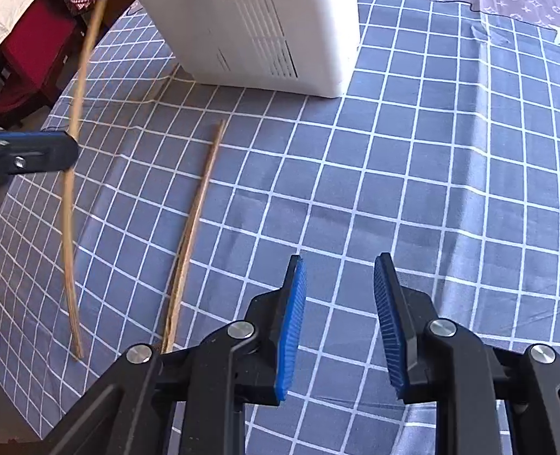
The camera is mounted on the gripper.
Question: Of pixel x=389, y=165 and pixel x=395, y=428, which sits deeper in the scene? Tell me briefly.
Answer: Checking pixel x=389, y=165 against pixel x=395, y=428, the farther from the camera turns out to be pixel x=389, y=165.

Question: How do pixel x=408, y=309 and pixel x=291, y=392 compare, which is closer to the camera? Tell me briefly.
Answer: Between pixel x=408, y=309 and pixel x=291, y=392, the one that comes first in depth is pixel x=408, y=309.

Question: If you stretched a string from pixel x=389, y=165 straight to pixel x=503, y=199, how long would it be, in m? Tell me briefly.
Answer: The real-world distance between pixel x=389, y=165 and pixel x=503, y=199 is approximately 0.074 m.

